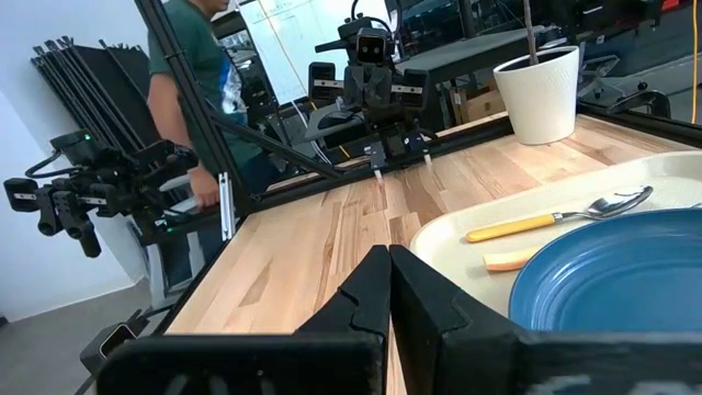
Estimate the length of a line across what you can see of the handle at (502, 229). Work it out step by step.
True size ≈ 9.8 cm
Edges: (466, 238), (554, 218)
Size in the image = √((554 - 466)² + (238 - 218)²) = 90 px
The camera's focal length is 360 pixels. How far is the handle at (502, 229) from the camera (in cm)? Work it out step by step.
Depth = focal length · true size / size in the image = 360 · 9.8 / 90 = 39.2 cm
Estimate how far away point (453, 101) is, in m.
3.347
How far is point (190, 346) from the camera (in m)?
0.034
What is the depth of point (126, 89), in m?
2.658
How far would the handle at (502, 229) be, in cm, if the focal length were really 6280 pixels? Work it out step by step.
Depth = focal length · true size / size in the image = 6280 · 9.8 / 90 = 683.8 cm
